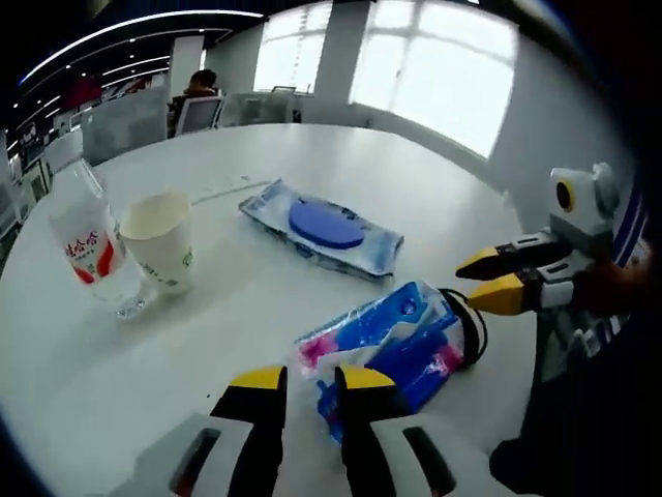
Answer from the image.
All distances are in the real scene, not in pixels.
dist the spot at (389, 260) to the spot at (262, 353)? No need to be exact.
Approx. 0.18 m.
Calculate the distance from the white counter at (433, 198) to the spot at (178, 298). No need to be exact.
Approx. 0.54 m.
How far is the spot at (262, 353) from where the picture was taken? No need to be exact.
Approx. 0.17 m.
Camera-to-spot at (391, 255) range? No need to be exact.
Approx. 0.27 m.
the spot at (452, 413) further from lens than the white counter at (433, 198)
No.
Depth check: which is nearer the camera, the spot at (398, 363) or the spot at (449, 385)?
The spot at (398, 363).
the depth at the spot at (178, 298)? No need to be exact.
Approx. 0.19 m.
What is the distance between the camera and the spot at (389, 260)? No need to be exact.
Approx. 0.26 m.
